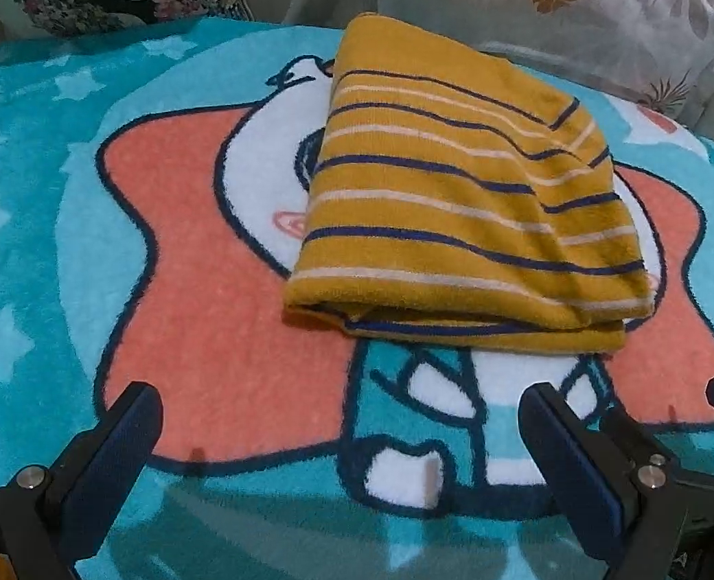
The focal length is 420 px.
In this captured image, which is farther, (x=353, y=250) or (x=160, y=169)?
(x=160, y=169)

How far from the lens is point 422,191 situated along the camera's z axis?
21.1cm

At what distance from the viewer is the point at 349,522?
175mm

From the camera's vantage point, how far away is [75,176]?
0.839 ft

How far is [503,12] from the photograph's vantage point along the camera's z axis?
1.088ft

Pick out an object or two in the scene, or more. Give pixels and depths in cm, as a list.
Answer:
- mustard-yellow garment [456,206]: 21.3 cm

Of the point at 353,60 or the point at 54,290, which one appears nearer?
the point at 54,290

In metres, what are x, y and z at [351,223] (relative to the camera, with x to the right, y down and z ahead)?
(-0.002, -0.032, 0.204)

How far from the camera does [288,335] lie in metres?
0.22

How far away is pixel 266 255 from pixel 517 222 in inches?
5.62

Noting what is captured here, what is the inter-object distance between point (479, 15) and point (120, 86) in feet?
1.15

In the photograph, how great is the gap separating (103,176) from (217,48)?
0.18 metres

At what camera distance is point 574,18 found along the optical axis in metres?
0.32

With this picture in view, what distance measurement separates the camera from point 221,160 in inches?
10.71

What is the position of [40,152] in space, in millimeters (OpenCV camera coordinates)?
(-261, -110, 264)

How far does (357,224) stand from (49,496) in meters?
0.17

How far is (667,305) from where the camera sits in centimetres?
25.4

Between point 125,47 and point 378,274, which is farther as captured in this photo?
point 125,47
